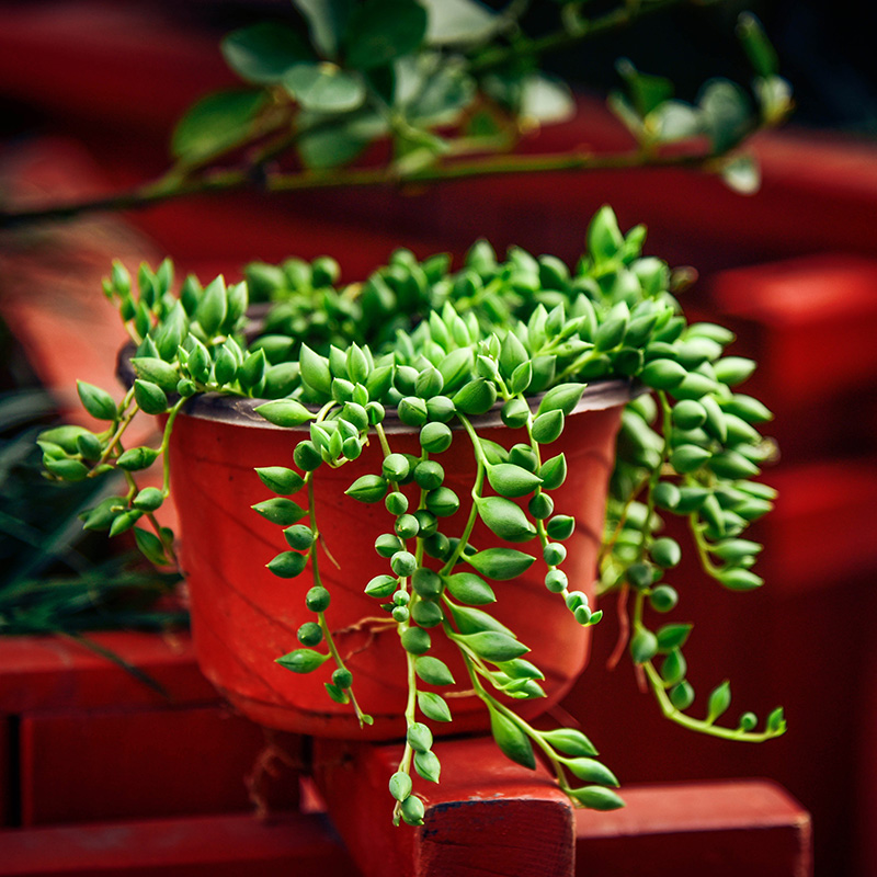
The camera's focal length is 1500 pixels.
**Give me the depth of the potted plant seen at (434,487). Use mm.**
369 mm

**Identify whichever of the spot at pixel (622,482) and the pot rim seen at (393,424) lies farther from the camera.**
The spot at pixel (622,482)

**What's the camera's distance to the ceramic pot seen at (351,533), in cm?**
39.4 cm

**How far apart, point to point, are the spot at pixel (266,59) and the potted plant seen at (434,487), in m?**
0.202 m

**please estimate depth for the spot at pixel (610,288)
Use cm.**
43.8 cm

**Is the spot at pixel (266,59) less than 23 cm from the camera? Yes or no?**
No

